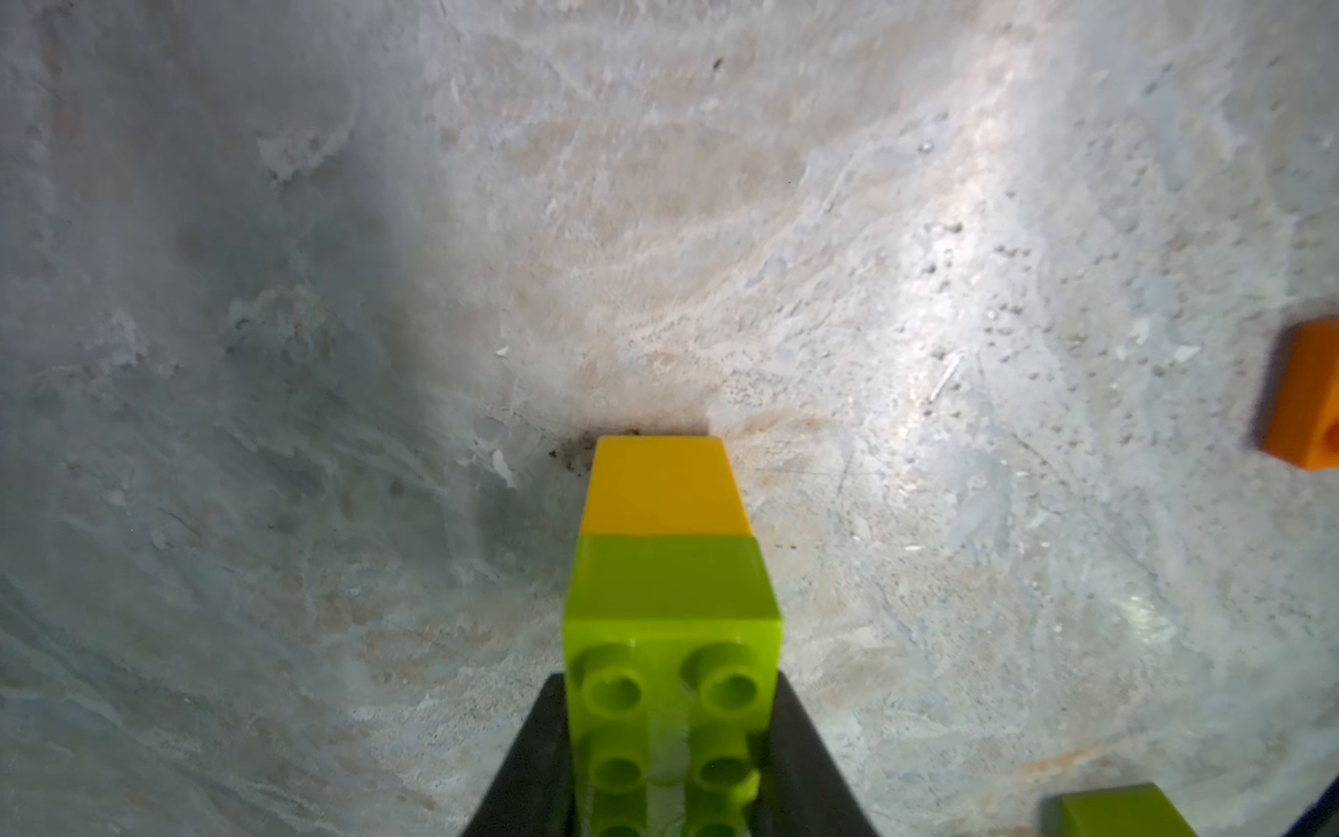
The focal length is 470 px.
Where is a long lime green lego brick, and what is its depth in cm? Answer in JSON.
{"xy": [671, 695], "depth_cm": 7.0}
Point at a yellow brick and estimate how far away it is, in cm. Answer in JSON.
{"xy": [662, 482], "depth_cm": 9.9}
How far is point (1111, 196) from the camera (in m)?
0.096
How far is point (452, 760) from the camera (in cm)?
18.7
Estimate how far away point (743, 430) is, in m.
0.121
